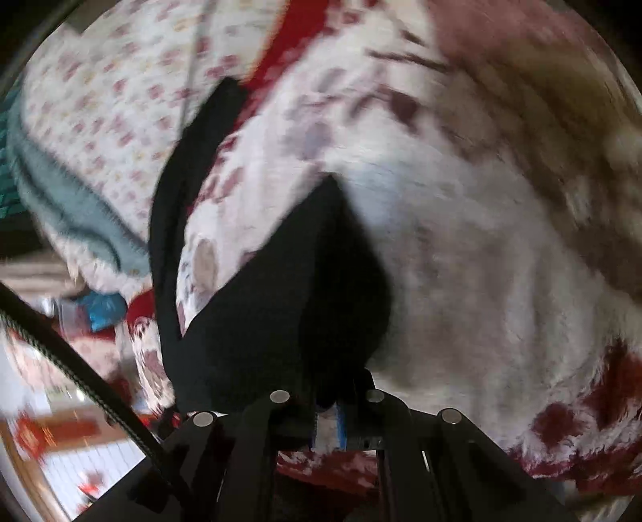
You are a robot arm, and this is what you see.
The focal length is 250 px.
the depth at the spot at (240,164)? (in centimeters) 20.3 centimeters
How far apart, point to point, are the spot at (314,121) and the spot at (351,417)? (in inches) 6.3 inches
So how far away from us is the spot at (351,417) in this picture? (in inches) 2.9 inches
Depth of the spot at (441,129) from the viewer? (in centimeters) 8.5 centimeters
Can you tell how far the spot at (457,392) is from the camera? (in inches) 3.3 inches
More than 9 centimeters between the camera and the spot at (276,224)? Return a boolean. true
